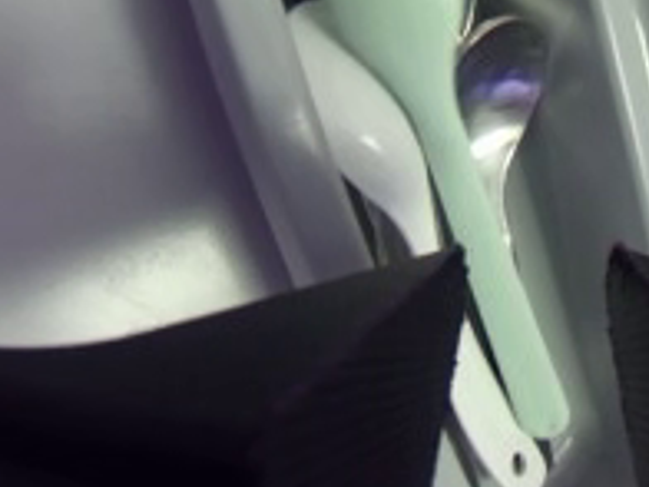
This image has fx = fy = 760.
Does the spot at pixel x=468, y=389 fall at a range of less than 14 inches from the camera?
Yes

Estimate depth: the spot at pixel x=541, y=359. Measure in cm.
I'd estimate 17.2 centimetres.

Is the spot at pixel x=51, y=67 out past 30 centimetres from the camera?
No

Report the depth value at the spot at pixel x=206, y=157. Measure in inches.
That's 5.6 inches.

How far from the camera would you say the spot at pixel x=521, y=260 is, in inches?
The depth is 6.8 inches.

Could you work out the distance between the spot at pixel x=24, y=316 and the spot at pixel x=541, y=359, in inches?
My estimate is 4.5 inches.

